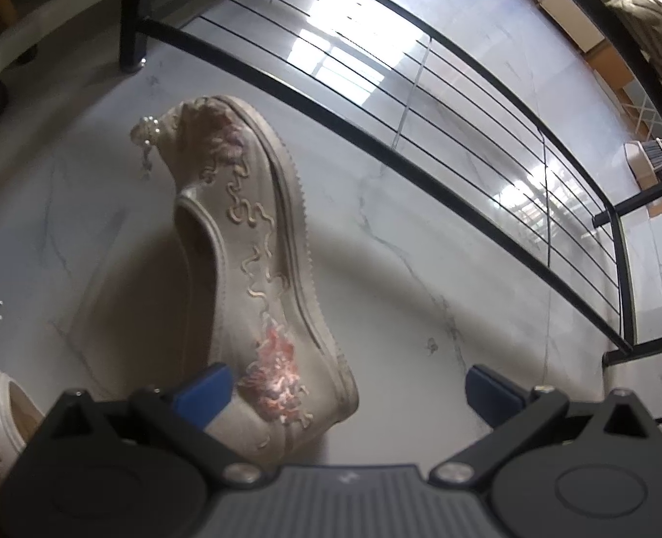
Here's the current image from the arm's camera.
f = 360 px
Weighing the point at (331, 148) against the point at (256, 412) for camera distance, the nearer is the point at (256, 412).
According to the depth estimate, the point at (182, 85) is 28.3 centimetres from the camera.
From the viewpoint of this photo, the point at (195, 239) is 18.9 centimetres away.
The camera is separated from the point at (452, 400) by 29.8 centimetres.
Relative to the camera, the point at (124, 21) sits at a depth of 21.4 centimetres.
